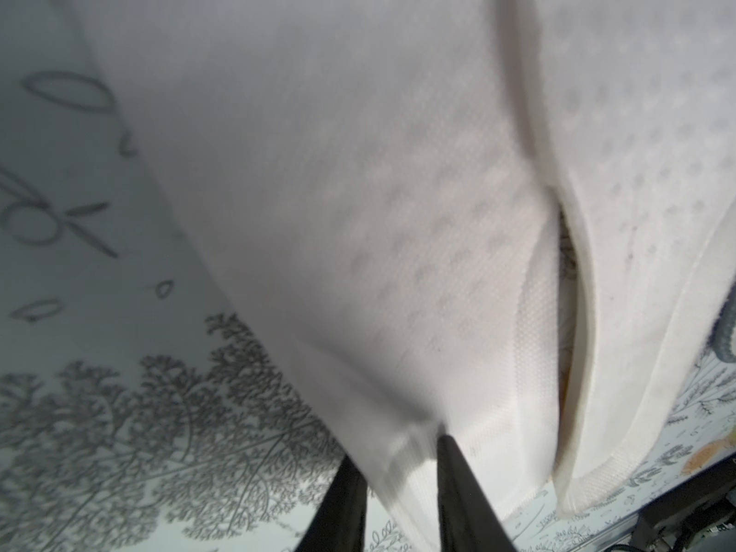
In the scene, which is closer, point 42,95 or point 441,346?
point 42,95

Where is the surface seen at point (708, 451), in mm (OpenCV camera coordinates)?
(220, 106, 178)

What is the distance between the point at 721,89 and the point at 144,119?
0.110 meters

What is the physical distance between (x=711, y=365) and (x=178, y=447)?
212 millimetres

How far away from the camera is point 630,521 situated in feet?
0.653

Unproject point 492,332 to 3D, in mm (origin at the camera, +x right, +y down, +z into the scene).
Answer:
(33, 14, 79)

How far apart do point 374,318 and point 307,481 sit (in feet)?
0.194

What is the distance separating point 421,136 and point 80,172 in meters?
0.054

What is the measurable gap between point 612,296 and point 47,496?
14.3cm

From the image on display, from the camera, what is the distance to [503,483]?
11.3 cm

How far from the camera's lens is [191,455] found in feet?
0.267

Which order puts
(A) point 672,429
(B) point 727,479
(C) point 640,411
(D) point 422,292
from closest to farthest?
(D) point 422,292 < (C) point 640,411 < (A) point 672,429 < (B) point 727,479

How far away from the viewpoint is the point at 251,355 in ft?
0.239

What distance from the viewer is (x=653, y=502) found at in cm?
19.4

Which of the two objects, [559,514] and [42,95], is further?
[559,514]

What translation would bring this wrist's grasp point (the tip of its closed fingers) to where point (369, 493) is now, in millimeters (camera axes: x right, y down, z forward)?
(-9, 19, 11)

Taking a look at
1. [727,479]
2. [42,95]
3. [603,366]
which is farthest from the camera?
[727,479]

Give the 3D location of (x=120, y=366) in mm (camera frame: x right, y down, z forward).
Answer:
(-49, 17, 67)

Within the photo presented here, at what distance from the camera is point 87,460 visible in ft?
0.247

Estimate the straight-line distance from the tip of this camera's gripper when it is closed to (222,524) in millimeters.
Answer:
55

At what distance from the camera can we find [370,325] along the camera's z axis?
71mm

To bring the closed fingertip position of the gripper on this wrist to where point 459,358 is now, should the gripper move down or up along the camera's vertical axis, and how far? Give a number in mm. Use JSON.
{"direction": "up", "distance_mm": 29}

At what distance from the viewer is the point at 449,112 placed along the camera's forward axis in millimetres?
54

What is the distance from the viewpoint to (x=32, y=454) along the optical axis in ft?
0.236

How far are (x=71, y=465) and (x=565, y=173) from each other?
0.393 ft

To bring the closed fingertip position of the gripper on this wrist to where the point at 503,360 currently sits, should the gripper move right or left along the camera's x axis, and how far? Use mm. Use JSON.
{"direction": "right", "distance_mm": 29}

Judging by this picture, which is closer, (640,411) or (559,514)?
(640,411)
